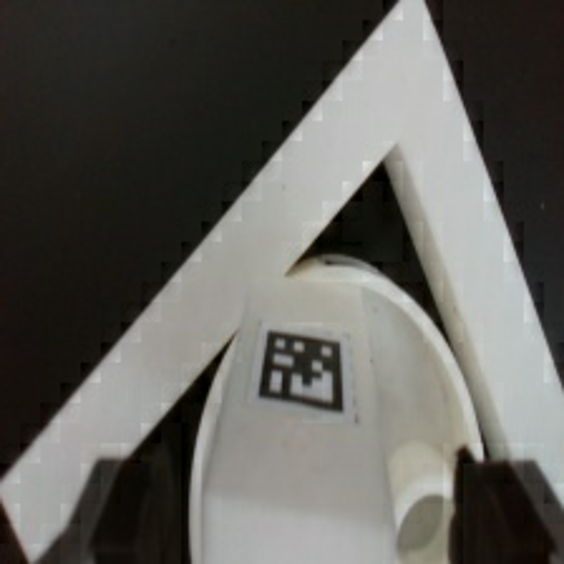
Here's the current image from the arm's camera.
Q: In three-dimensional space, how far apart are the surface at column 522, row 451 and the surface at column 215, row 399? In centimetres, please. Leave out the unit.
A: 10
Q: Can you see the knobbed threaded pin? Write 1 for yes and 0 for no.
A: 0
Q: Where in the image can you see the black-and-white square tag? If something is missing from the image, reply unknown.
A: column 303, row 371
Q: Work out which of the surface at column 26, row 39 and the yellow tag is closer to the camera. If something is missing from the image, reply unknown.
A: unknown
